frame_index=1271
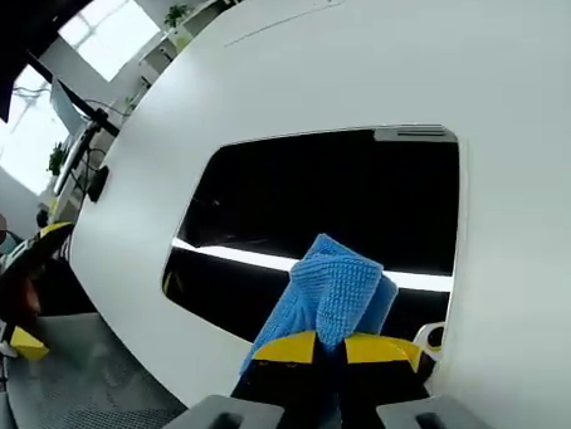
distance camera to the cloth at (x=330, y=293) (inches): 3.8
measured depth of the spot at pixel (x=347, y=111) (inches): 8.0
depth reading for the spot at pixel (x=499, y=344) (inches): 3.3
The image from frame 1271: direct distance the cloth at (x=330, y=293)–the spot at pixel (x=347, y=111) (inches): 6.4
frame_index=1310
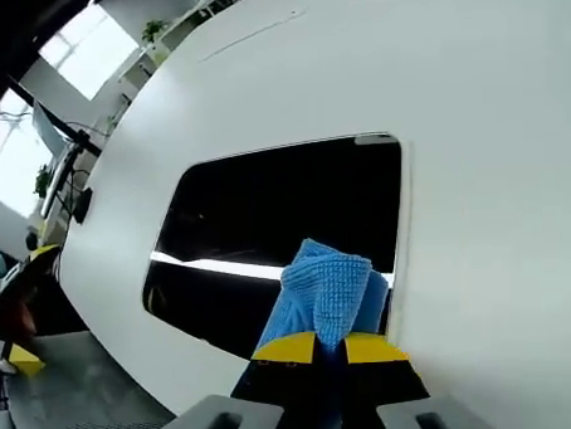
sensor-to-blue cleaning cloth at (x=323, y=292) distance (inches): 3.9
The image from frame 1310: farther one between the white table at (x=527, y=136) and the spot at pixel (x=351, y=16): spot at pixel (x=351, y=16)
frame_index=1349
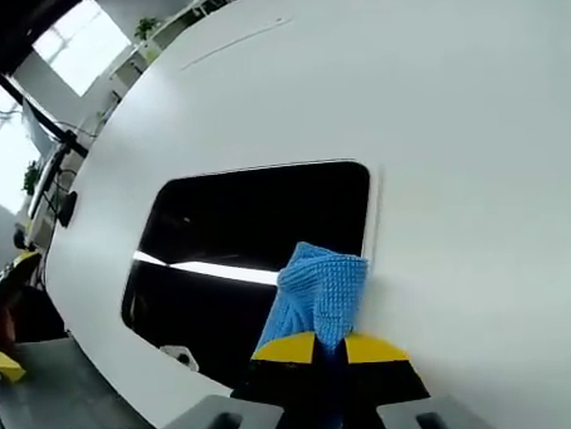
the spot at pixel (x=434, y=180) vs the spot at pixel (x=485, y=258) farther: spot at pixel (x=434, y=180)
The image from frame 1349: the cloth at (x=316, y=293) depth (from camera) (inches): 4.1
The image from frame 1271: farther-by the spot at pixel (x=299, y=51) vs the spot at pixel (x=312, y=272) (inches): 7.9
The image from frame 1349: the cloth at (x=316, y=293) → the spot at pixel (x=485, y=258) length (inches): 3.6
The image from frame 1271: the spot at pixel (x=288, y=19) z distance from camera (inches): 16.5
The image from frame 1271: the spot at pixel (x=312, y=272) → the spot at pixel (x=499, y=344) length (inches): 4.0
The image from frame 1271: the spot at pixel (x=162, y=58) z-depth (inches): 148.4
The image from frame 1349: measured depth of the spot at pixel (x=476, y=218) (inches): 4.6
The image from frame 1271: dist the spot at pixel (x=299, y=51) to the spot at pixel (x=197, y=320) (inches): 13.1
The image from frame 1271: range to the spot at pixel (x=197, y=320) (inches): 7.4
